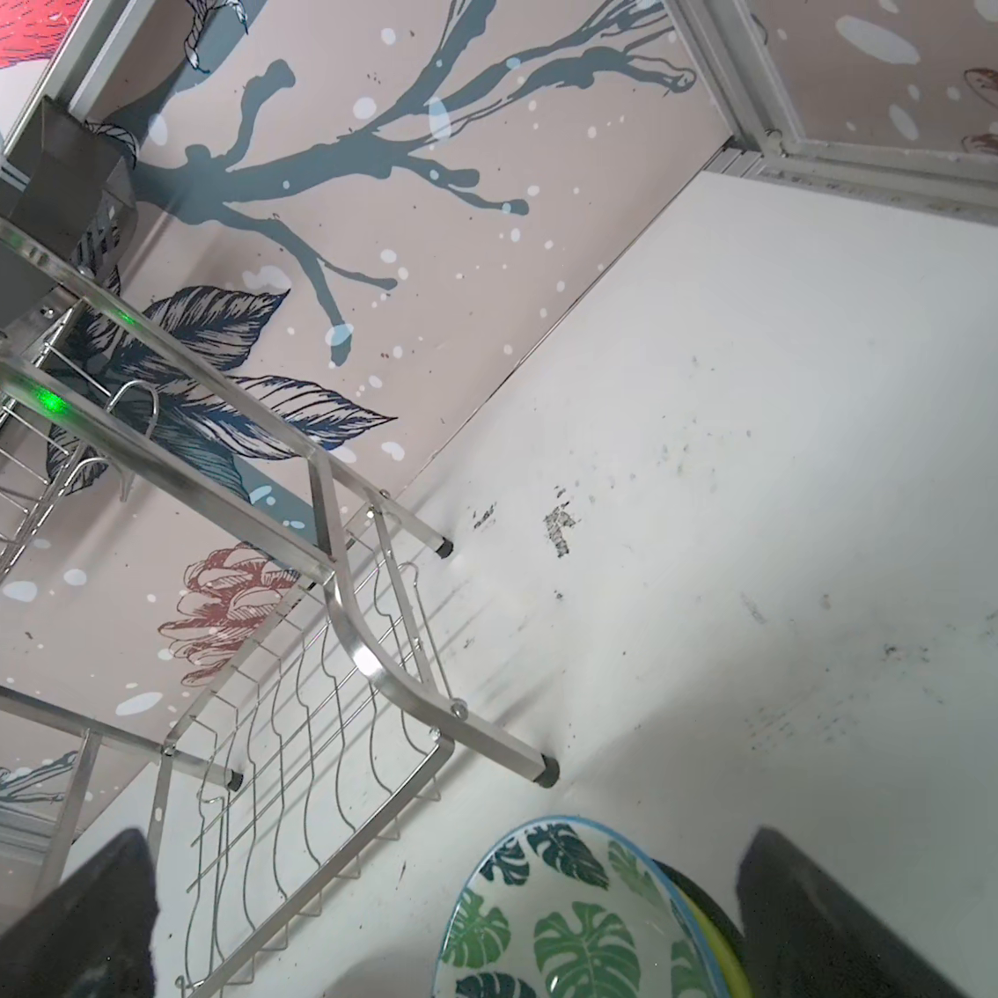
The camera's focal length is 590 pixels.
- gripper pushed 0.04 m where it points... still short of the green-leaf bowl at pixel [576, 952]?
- Yes
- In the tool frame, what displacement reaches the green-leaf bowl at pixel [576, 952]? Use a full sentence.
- Go 0.052 m to the right, 0.162 m down and 0.076 m forward.
